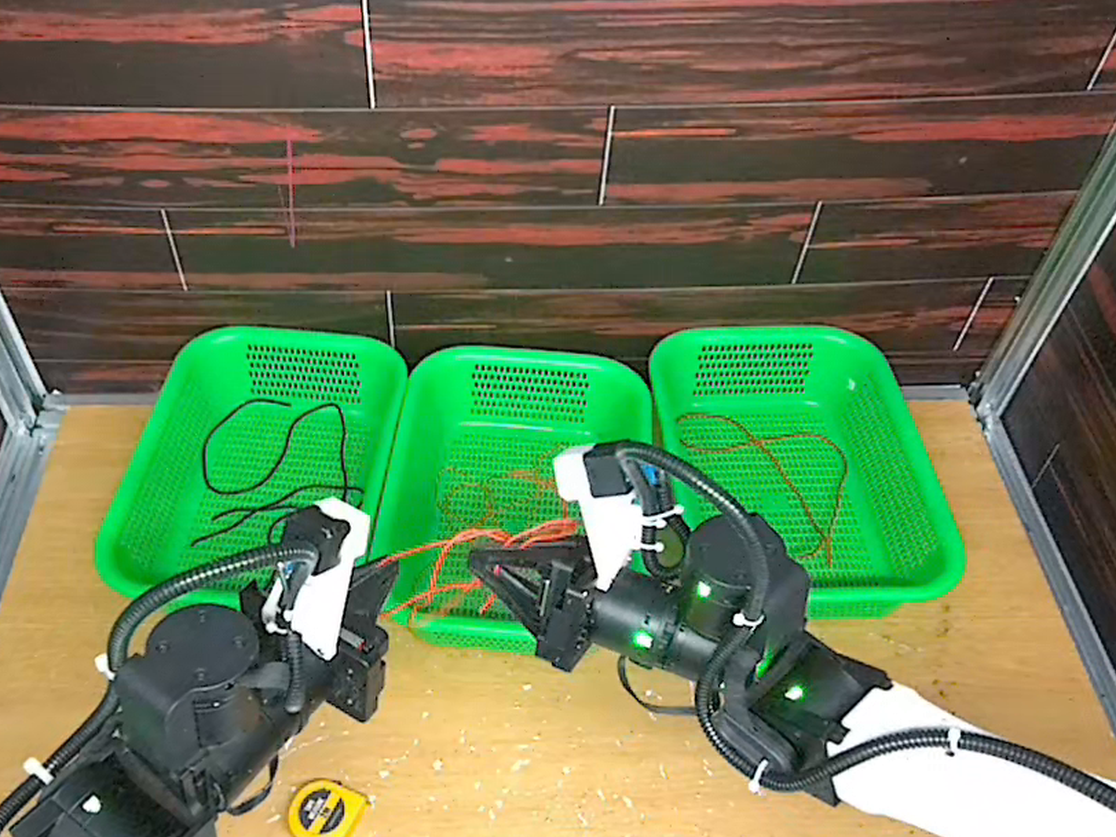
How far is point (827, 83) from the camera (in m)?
0.936
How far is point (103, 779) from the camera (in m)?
0.544
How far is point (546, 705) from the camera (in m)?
0.970
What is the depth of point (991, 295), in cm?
114.4
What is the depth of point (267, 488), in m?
1.137
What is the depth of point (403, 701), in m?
0.986
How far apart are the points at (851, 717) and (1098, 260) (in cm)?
76.0
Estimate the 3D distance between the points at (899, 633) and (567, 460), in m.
0.540
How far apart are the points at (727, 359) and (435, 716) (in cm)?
54.1
